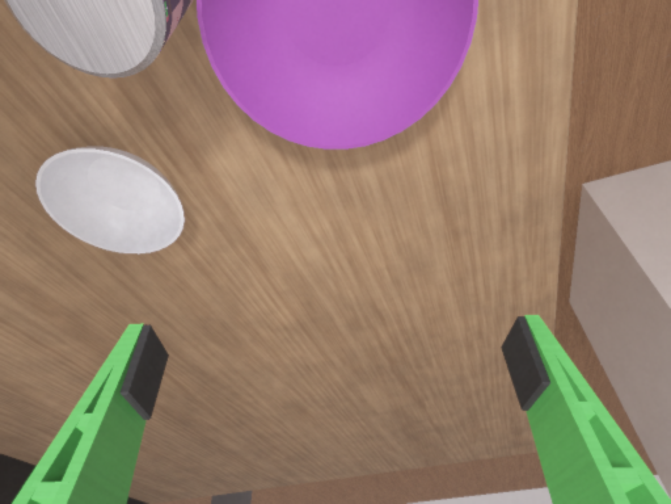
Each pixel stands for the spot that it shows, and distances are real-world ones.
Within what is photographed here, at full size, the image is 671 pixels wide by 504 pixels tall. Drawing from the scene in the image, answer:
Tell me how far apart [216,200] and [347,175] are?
0.446ft

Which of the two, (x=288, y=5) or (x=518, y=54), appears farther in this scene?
(x=518, y=54)

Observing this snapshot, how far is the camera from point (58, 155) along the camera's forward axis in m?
0.336

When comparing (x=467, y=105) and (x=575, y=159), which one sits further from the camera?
(x=575, y=159)

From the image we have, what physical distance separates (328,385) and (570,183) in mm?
937

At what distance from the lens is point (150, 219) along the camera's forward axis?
424mm

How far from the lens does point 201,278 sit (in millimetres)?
511

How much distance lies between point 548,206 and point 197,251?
390 mm

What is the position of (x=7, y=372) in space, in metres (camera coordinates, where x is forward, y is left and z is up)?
(0.665, 0.526, -0.192)

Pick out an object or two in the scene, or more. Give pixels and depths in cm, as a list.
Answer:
- bowl (336, 63): 32.2 cm

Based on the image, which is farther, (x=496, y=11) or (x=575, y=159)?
(x=575, y=159)

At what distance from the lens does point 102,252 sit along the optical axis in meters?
0.472

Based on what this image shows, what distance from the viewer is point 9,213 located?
1.398 feet

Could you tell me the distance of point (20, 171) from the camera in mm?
389

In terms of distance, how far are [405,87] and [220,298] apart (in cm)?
35.5

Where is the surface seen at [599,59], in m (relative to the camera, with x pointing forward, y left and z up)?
(0.939, -0.598, 0.435)

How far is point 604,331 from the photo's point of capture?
1.320m

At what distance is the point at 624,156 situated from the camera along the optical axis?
3.719ft
